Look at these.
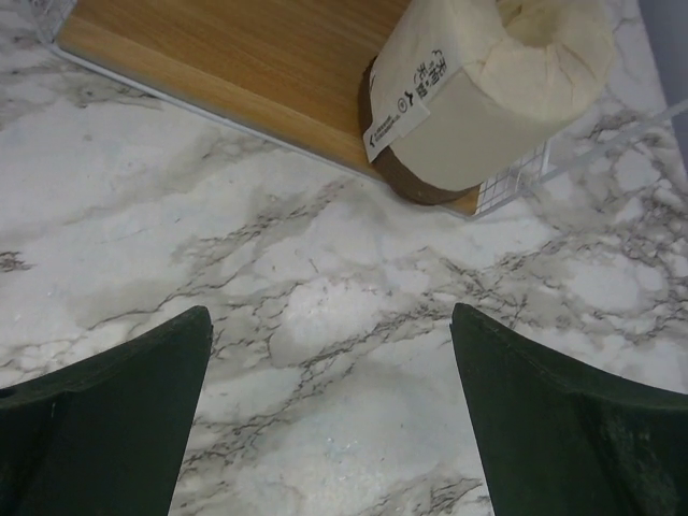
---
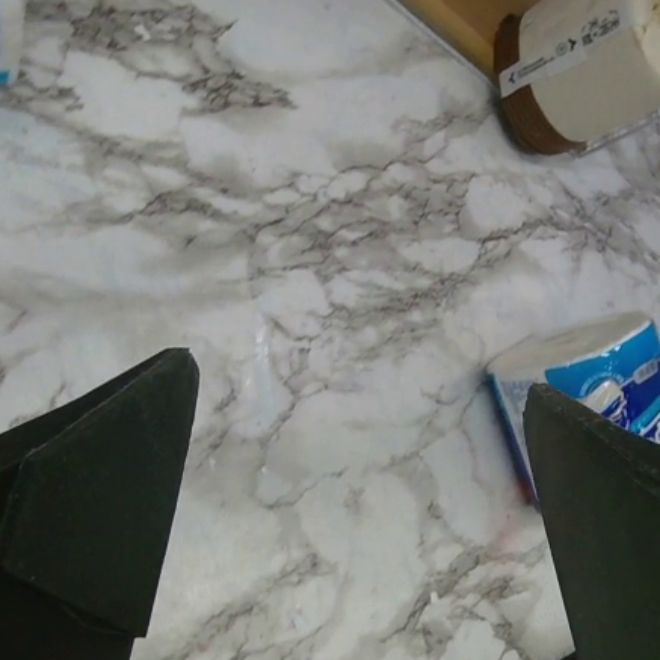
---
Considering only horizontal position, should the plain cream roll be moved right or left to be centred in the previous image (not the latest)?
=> left
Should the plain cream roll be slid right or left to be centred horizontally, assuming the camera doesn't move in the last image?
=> left
